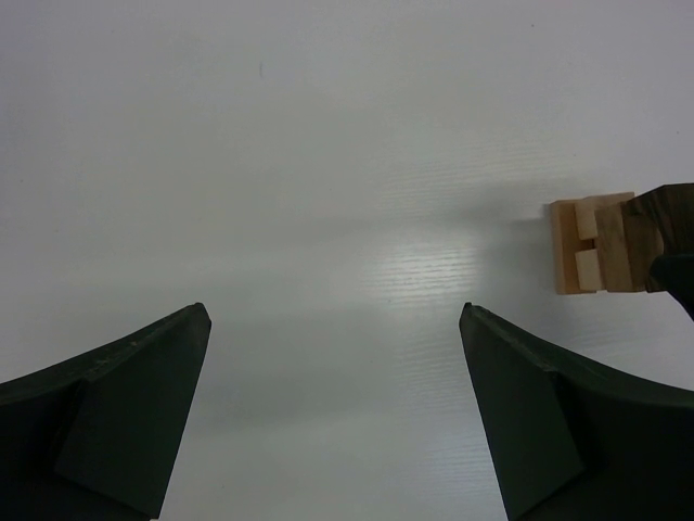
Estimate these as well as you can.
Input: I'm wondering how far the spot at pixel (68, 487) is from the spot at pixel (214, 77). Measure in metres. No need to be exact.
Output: Around 0.34 m
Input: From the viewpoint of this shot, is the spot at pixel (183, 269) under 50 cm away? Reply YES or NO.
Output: YES
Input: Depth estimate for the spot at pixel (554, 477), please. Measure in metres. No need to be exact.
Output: Around 0.08 m
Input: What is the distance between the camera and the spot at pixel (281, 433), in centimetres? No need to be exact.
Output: Around 33 cm
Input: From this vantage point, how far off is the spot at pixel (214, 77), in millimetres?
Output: Around 346 mm
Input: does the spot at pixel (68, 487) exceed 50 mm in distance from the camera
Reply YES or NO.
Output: YES
